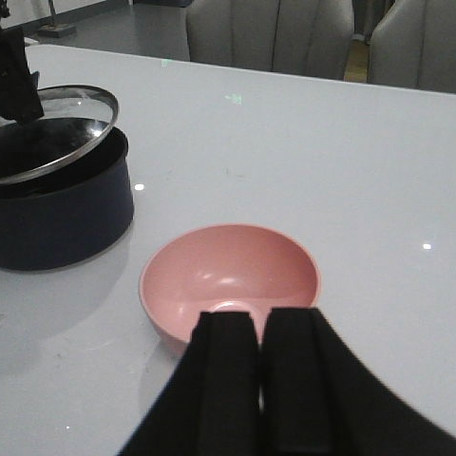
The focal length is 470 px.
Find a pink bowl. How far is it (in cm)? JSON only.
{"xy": [246, 268], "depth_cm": 40.8}
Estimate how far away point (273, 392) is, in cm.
8.5
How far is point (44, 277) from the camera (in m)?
0.438
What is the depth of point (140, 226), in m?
0.503
